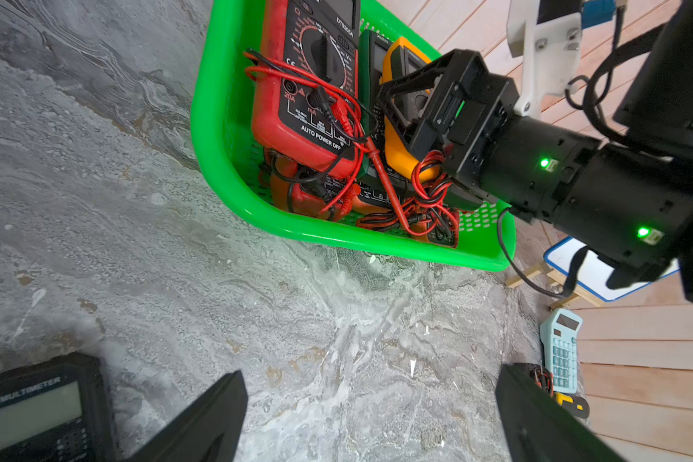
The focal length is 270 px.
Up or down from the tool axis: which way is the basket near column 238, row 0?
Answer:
Up
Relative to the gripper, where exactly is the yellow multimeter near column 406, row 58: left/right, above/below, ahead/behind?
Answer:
Right: 3.4cm, then up: 10.8cm, then forward: 23.8cm
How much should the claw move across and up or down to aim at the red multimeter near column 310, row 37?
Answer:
Left: 4.7cm, then up: 11.7cm
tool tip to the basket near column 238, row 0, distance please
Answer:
24.5cm
